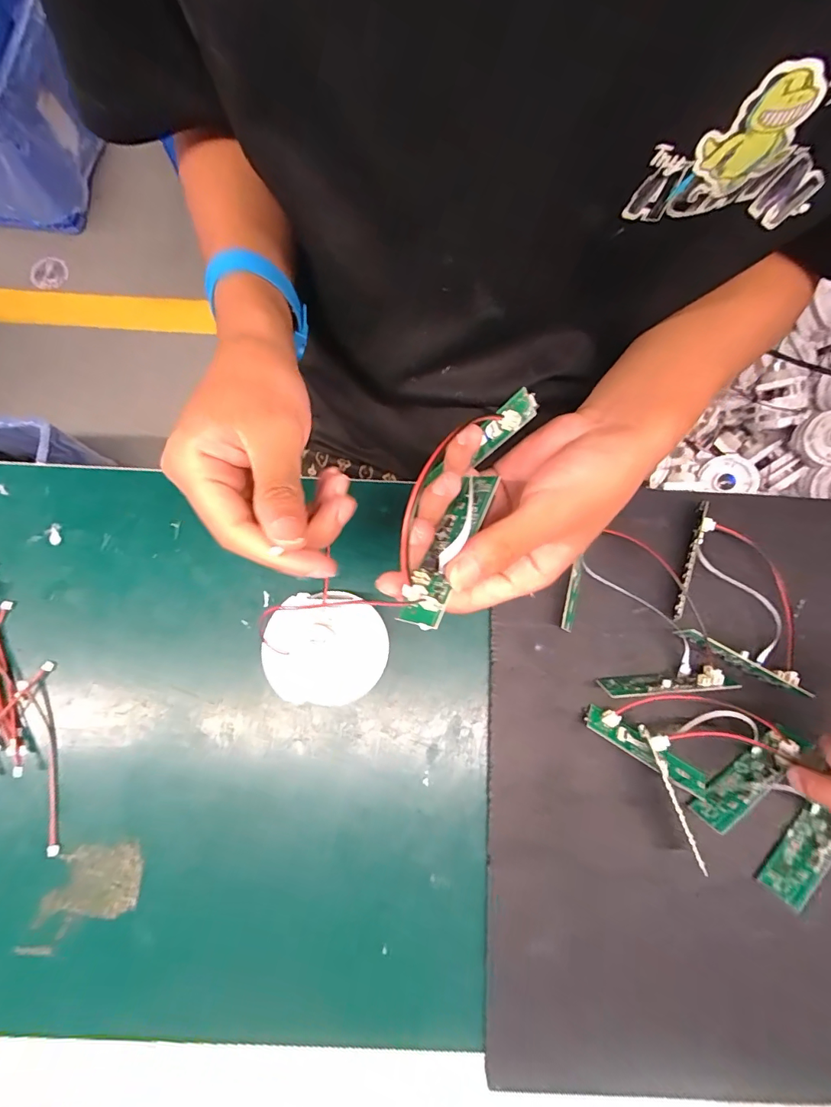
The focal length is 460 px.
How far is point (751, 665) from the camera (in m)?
0.29
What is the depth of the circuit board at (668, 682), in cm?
29.2
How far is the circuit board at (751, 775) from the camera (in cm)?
27.9
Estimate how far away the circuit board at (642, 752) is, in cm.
28.7
